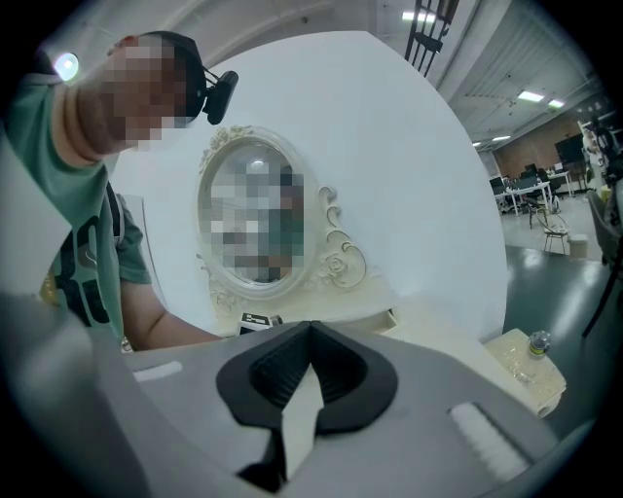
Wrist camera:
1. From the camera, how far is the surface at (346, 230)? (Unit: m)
Approximately 0.418 m.
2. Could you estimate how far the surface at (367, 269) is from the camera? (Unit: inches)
I'd estimate 16.2 in.
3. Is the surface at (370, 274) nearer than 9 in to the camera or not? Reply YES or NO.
NO
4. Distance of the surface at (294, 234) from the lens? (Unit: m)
It's about 0.470 m away.
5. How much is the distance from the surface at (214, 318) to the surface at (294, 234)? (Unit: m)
I get 0.577 m.
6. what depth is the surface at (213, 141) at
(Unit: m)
It's about 0.447 m away.
